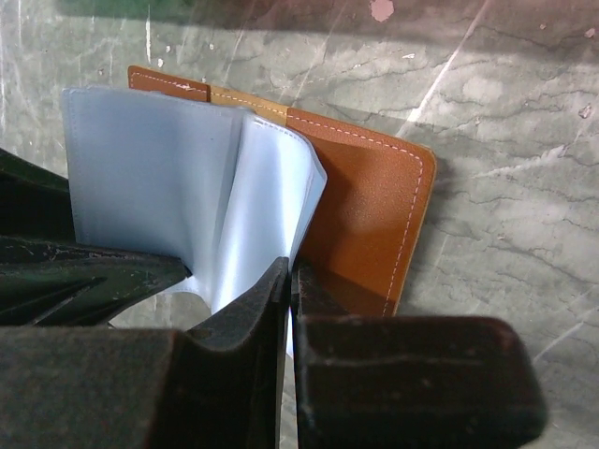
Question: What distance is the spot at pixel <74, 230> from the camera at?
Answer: around 15.7 centimetres

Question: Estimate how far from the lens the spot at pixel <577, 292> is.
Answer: around 10.2 centimetres

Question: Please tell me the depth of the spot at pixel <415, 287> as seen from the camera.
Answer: around 13.0 centimetres

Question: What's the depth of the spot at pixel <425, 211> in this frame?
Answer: around 11.8 centimetres

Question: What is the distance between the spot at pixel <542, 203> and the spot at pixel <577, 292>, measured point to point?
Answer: around 2.7 centimetres

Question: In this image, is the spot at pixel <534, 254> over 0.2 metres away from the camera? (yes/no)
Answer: no

